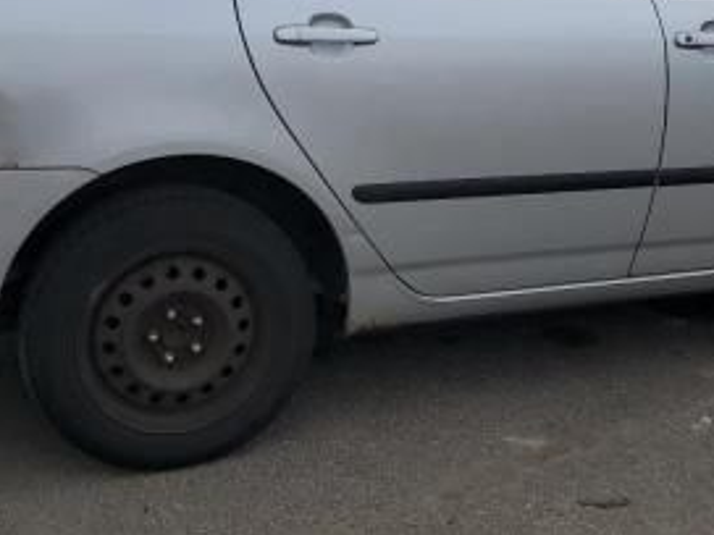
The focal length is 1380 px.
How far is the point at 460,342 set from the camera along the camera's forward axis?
4.21 metres

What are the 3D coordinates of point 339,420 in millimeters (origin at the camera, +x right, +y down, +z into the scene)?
(-43, 403, 3686)

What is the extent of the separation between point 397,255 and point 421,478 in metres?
0.55

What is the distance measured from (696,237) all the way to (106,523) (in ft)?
5.61

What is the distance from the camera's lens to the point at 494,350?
13.6 ft

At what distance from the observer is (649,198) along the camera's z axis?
3.59m

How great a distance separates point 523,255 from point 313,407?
2.34ft

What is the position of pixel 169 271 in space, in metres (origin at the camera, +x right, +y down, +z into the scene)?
(-0.43, 0.01, 3.24)

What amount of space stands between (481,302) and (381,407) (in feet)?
1.39

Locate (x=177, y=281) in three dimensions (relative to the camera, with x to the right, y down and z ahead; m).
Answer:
(-0.42, 0.03, 3.25)

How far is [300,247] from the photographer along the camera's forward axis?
346 centimetres

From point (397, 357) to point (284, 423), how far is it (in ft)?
1.81

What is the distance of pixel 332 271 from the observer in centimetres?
349

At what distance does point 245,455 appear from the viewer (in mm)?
3489

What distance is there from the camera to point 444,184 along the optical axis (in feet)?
11.1

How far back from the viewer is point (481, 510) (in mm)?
3205

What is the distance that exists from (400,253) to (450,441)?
52 cm

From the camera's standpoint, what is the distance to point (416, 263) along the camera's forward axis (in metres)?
3.47
